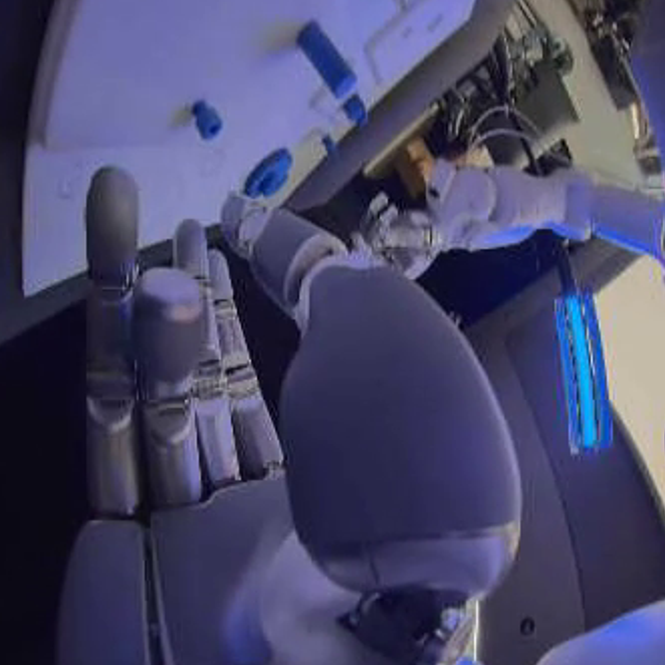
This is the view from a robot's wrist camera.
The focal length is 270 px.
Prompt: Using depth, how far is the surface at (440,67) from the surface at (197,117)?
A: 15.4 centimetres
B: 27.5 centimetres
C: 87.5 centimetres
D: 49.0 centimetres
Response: D: 49.0 centimetres

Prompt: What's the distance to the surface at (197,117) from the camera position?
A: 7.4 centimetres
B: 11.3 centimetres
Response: B: 11.3 centimetres

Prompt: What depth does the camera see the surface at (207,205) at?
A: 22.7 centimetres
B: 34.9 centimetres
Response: A: 22.7 centimetres

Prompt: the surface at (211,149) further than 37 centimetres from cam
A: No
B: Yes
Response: A: No

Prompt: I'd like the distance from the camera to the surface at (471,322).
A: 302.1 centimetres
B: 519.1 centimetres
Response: A: 302.1 centimetres

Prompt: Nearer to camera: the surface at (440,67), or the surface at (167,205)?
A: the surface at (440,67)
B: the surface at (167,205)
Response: B: the surface at (167,205)

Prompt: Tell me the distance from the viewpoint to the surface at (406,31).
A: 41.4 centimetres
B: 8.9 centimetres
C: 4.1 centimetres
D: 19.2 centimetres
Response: D: 19.2 centimetres

